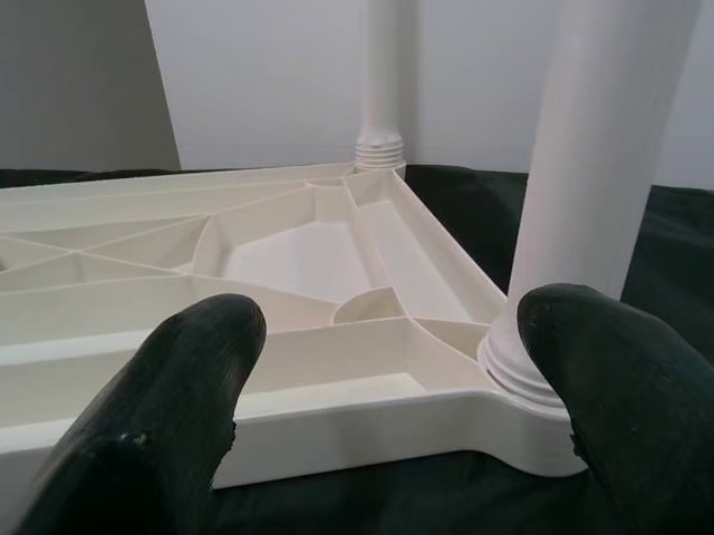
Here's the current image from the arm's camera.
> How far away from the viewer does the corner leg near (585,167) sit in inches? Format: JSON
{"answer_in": 5.3}
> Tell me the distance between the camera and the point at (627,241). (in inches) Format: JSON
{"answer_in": 5.7}
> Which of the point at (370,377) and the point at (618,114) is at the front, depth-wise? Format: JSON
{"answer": "point at (618,114)"}
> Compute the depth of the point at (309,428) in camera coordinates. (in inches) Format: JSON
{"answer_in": 6.4}
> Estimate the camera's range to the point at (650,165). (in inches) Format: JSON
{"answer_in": 5.4}
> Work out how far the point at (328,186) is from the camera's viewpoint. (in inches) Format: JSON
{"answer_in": 15.7}
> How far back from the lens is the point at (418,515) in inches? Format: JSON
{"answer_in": 6.2}
